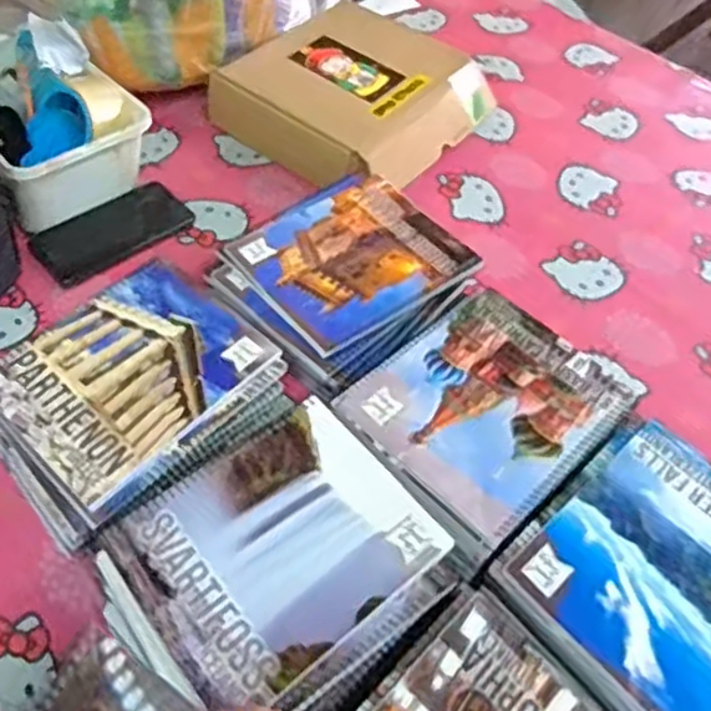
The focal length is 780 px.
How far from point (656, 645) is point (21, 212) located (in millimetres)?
609

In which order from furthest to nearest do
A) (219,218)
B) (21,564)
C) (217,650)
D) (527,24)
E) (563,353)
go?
1. (527,24)
2. (219,218)
3. (563,353)
4. (21,564)
5. (217,650)

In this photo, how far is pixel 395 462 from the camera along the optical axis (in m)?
0.61

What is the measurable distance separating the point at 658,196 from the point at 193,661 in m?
0.75

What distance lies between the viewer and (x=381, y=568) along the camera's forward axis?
1.847ft

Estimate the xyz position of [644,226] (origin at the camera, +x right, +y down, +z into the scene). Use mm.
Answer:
(318, -152, 925)

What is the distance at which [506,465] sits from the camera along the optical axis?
632mm

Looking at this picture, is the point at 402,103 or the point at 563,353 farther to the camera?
the point at 402,103

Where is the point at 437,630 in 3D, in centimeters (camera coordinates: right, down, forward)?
(4.8, 17.2, 55.3)

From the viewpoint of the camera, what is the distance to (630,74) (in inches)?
44.25

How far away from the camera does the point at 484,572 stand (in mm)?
582

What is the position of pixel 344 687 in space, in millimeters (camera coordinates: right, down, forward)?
(-12, 203, 532)

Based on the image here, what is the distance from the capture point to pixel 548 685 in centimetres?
55.0

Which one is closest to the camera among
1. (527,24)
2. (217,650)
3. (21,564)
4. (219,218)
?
(217,650)

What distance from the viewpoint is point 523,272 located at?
0.84m

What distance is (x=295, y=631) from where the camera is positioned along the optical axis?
52.6 centimetres

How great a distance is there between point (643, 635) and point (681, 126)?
28.57 inches

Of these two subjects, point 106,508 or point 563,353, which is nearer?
point 106,508

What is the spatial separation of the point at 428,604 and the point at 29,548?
28.8 cm

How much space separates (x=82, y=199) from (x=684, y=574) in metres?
0.60

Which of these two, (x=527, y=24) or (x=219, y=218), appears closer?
(x=219, y=218)

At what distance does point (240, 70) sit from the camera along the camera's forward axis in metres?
0.85

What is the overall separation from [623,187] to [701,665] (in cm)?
56.6
